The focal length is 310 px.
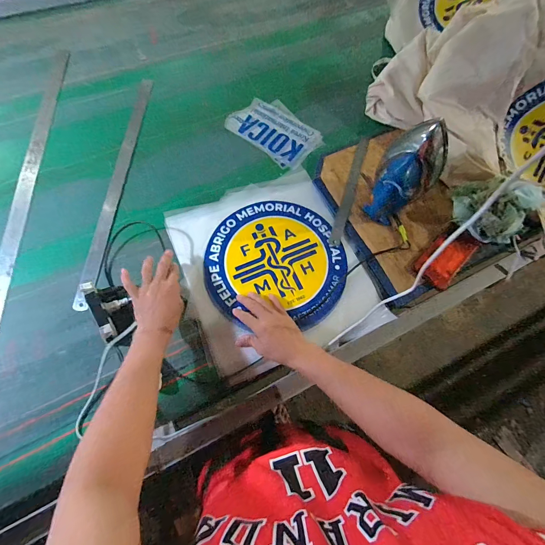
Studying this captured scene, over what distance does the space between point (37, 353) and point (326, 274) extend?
1.861 ft

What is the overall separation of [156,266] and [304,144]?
0.476 meters

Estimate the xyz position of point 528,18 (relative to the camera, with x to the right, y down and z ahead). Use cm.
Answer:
(51.9, -51.4, 62.8)

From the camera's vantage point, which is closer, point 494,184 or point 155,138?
point 494,184

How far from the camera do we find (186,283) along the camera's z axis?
2.041 feet

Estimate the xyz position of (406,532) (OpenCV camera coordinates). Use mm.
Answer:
(107, 207, 246)

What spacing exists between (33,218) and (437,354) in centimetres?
164.4

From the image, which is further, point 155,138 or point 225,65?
point 225,65

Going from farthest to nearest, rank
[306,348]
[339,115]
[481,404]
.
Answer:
[481,404]
[339,115]
[306,348]

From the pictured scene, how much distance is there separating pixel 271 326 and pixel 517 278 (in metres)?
1.624

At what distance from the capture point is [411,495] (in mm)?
301

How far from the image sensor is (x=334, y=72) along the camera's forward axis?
0.903m

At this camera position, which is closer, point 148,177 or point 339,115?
point 148,177

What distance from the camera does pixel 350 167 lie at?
74.0cm

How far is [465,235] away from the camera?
2.182 ft

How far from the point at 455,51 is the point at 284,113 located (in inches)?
15.95

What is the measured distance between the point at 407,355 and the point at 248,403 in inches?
45.92

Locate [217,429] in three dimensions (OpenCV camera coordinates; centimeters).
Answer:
(-9.9, 28.1, 55.5)

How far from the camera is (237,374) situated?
0.576 meters

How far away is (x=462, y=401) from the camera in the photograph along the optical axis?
1.451m

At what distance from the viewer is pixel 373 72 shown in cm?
88.5

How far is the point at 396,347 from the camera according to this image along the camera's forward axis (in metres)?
1.513

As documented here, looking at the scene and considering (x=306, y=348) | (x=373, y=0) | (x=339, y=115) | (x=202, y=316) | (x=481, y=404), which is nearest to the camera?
(x=306, y=348)
